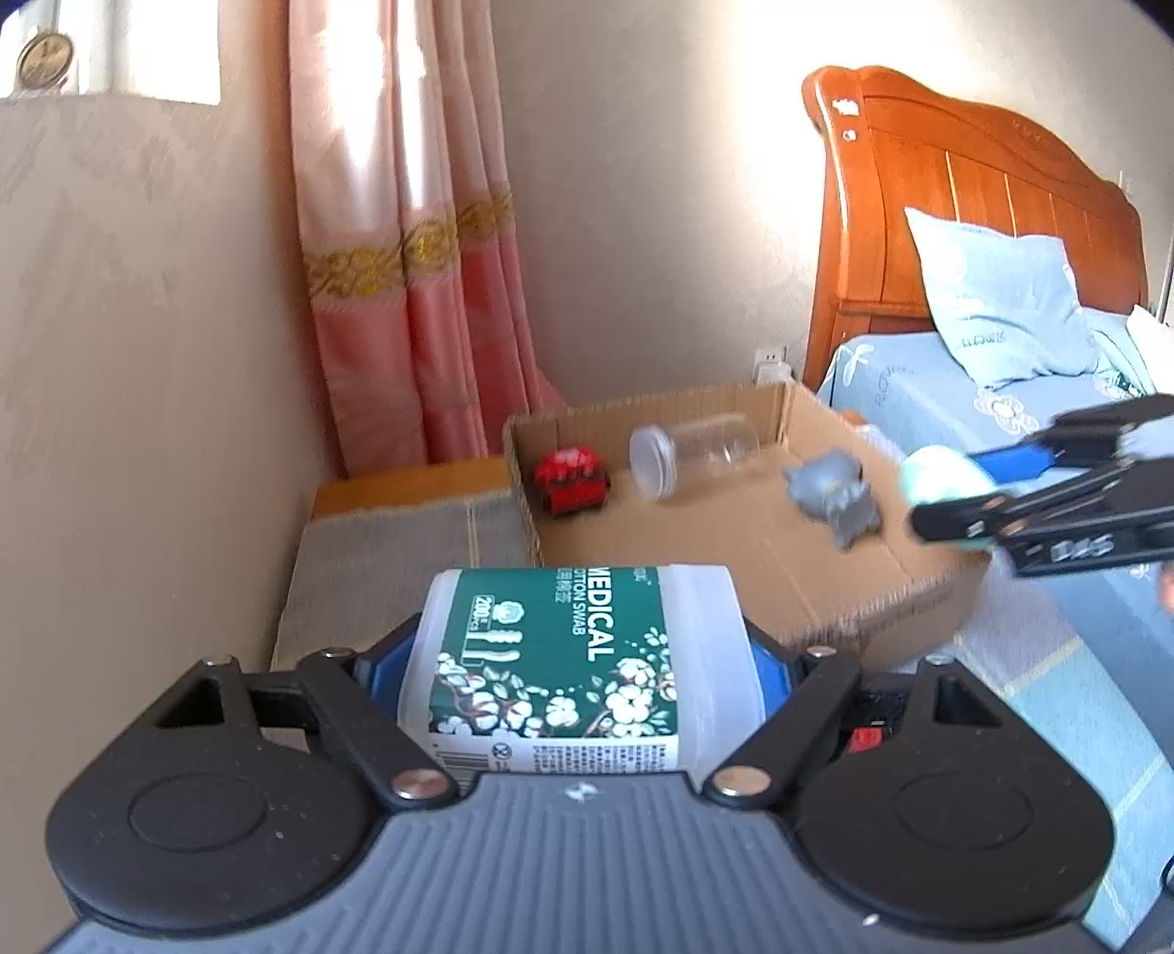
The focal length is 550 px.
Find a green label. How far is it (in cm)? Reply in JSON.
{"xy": [544, 654], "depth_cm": 10.4}
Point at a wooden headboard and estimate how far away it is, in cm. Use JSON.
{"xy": [902, 144], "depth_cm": 85.9}
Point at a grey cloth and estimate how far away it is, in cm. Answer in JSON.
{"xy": [365, 568], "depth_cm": 36.9}
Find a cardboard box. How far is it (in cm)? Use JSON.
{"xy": [907, 594], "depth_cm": 23.1}
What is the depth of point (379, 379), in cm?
51.2
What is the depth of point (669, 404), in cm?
42.7
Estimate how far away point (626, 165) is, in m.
0.94
